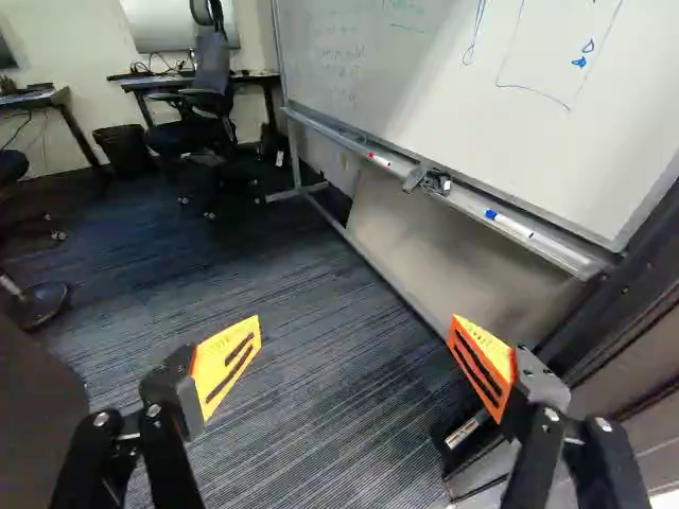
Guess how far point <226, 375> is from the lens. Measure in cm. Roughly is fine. I'd estimate 14 cm.
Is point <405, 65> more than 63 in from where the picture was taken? No
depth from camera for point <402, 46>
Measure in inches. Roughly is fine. Roughly 29 in from the viewpoint.
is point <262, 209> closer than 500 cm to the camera Yes
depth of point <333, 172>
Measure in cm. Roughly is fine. 201 cm or so.
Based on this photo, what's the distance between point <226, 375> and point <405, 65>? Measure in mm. Straight line: 932 mm.
